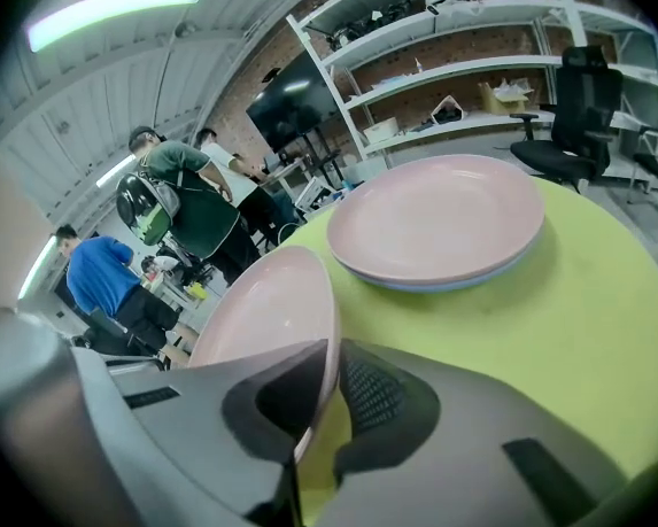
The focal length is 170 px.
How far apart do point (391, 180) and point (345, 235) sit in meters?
0.105

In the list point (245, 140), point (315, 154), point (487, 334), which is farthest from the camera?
point (245, 140)

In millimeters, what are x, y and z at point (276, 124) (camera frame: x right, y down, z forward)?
(-655, -1651, 1692)

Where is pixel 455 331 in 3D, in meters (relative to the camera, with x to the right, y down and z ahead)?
(0.099, 0.055, 0.114)

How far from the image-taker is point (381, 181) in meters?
0.231

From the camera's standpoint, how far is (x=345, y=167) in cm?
223.9

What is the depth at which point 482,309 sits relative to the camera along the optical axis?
110 mm

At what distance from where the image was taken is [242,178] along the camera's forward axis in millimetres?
1455

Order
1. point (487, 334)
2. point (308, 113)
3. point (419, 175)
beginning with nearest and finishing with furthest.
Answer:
point (487, 334)
point (419, 175)
point (308, 113)

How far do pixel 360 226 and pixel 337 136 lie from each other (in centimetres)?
234.5

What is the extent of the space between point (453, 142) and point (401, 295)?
215.0 cm

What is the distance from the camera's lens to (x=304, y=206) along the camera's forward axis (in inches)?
49.28

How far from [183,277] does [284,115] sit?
117.96 inches

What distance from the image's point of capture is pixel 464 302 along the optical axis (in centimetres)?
12.2

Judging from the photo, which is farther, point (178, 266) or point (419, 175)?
point (178, 266)

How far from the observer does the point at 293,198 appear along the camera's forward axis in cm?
227.3

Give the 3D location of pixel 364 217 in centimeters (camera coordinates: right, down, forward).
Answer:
(5.2, -6.8, 24.6)

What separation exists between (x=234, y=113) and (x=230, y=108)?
0.139m

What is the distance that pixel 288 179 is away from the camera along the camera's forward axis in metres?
2.661

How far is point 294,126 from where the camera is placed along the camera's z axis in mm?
1646

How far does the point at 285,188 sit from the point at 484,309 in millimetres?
2414

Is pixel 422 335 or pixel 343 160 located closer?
pixel 422 335

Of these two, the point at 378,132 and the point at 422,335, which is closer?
the point at 422,335
